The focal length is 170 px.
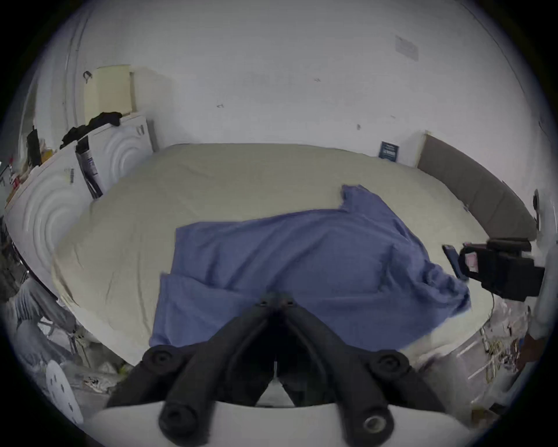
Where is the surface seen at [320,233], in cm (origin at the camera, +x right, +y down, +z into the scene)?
(9.2, 2.2, 36.3)

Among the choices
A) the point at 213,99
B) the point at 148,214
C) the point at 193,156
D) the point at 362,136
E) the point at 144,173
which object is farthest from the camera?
the point at 362,136

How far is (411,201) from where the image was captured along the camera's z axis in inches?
21.25

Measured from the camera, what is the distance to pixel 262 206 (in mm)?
441

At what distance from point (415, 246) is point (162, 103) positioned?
66.01 inches

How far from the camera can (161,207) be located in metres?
0.415

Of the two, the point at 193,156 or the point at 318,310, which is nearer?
the point at 318,310

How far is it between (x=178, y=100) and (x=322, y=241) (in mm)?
1356

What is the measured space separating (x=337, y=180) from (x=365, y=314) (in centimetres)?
50.1

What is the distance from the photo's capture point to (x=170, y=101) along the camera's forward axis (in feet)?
2.727

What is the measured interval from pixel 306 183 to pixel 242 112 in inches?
31.57

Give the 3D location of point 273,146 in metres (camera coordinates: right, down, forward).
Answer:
(-0.035, -0.477, 0.941)

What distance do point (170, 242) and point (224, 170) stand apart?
0.388 metres

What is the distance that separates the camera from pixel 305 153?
842 millimetres

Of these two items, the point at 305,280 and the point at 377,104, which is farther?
the point at 377,104

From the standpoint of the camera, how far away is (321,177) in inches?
24.03

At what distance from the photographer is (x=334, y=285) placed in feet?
0.896

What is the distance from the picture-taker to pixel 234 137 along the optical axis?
105.0 centimetres

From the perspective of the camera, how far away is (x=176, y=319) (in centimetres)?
20.4

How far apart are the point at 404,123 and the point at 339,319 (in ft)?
4.621

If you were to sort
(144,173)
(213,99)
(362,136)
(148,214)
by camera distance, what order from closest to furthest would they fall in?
(148,214), (144,173), (213,99), (362,136)

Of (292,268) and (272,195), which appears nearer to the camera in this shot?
(292,268)

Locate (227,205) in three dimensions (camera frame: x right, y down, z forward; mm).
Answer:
(-143, -52, 436)
